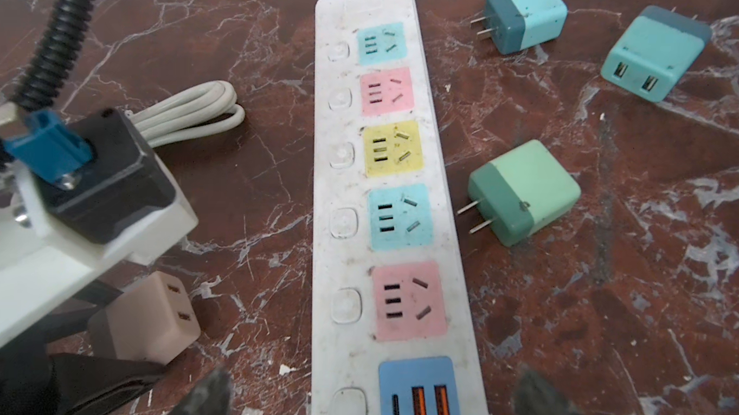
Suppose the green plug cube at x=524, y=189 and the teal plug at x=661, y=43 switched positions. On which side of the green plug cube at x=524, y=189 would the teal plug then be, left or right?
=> Left.
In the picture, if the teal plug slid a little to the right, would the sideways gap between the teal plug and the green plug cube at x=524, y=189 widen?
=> Yes.
